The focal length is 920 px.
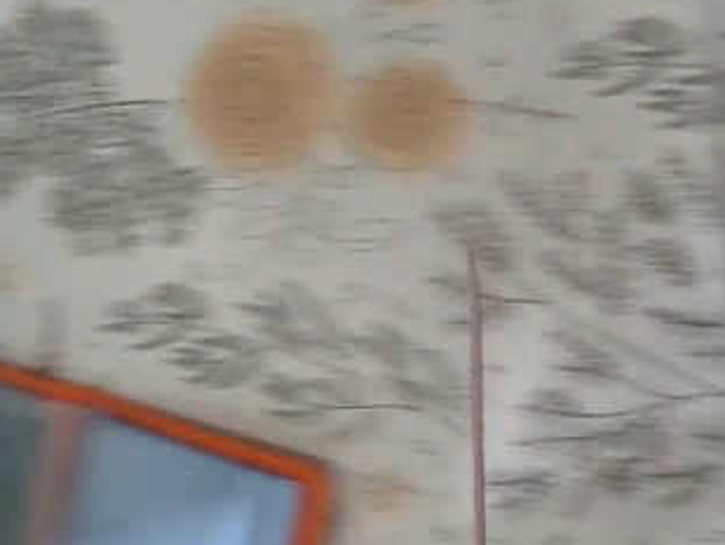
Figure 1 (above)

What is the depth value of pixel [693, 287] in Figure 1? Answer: Approx. 0.218 m
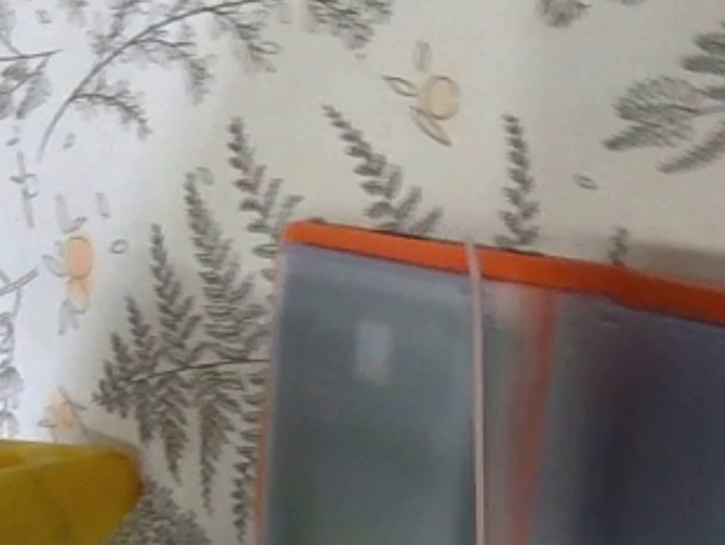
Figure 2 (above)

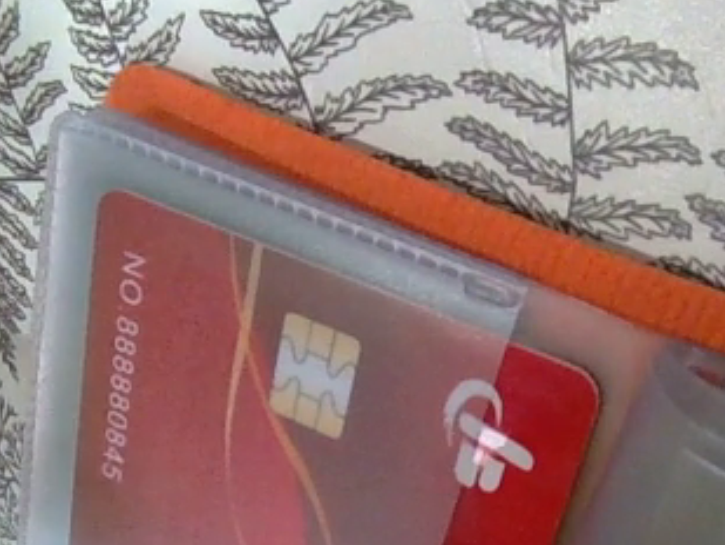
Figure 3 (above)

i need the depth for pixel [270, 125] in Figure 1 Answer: Approx. 0.257 m
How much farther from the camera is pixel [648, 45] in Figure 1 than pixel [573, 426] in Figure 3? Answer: 0.146 m
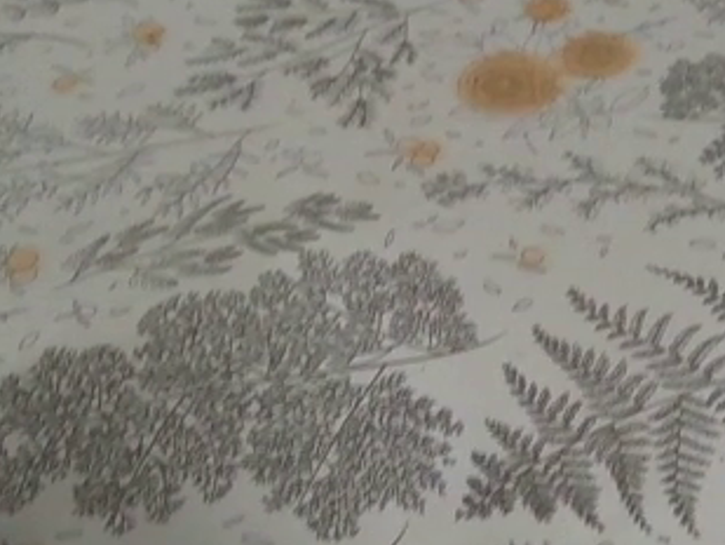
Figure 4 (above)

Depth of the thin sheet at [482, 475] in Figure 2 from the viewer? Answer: Approx. 0.151 m
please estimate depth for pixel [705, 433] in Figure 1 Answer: Approx. 0.215 m
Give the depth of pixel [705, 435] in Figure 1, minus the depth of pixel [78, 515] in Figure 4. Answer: -0.048 m
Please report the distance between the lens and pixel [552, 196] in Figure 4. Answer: Approx. 0.329 m
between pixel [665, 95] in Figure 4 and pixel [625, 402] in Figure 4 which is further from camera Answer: Pixel [665, 95] in Figure 4
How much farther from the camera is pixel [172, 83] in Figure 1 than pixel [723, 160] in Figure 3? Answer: 0.193 m
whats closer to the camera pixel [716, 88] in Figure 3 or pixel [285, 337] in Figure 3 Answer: Pixel [716, 88] in Figure 3
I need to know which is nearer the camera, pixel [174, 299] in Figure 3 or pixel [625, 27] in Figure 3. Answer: Pixel [625, 27] in Figure 3
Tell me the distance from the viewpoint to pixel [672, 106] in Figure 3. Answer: Approx. 0.076 m
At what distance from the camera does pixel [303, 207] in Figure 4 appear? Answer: Approx. 0.337 m
